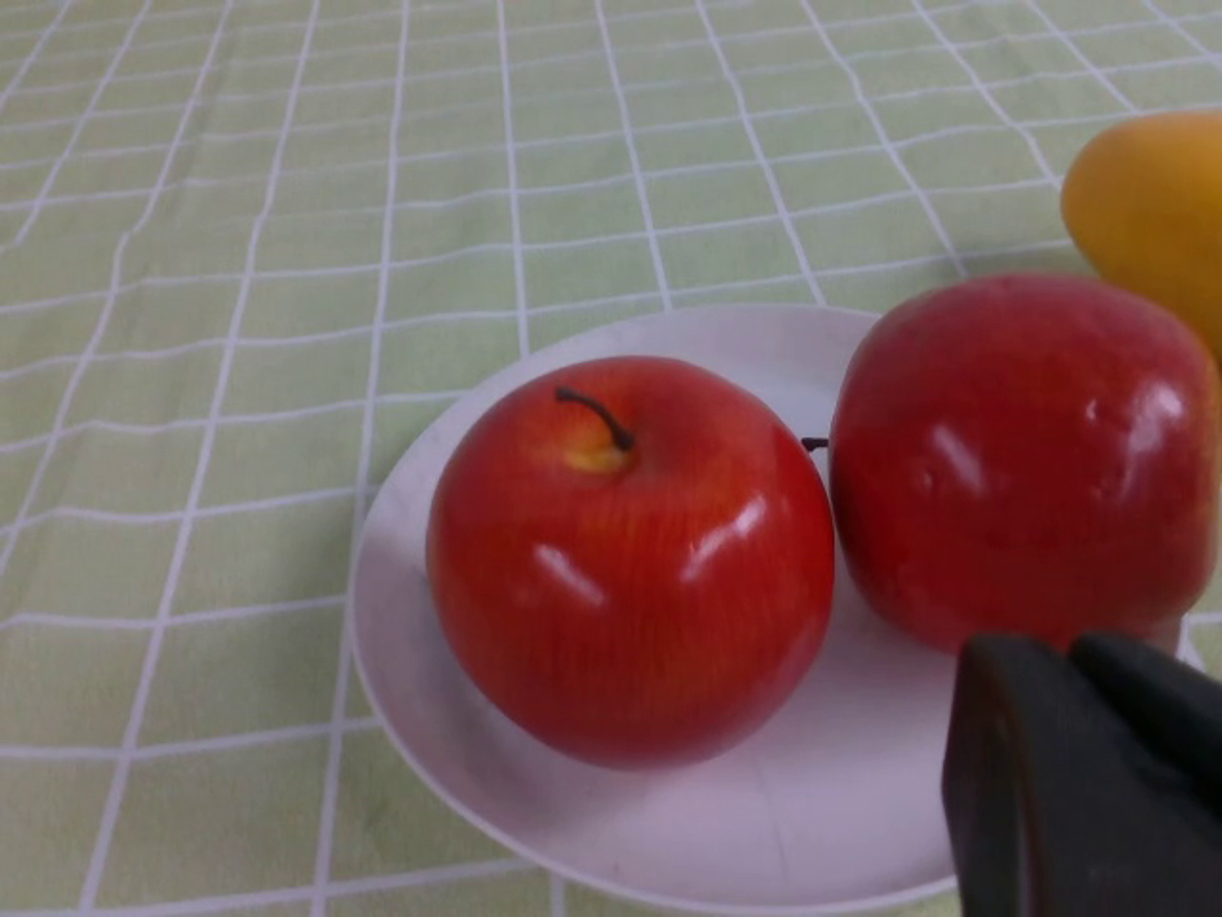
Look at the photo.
<question>Which way should the yellow mango slide to reach the nearer side edge of the photo, right or left?</question>
<answer>Right.</answer>
<question>To slide the yellow mango horizontally in the image until it touches the apple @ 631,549, which way does the yellow mango move, right or left?</question>
<answer>Left.</answer>
<question>If fog creeps into the image from the bottom edge, which of the yellow mango or the apple is swallowed first?</question>
<answer>The apple.</answer>
<question>Does the apple fall short of being as close to the camera as the yellow mango?</question>
<answer>No.</answer>
<question>Ignoring the half of the frame that the part of the white plate @ 816,820 is missing from, which half remains to look at, left or right?</question>
<answer>Right.</answer>
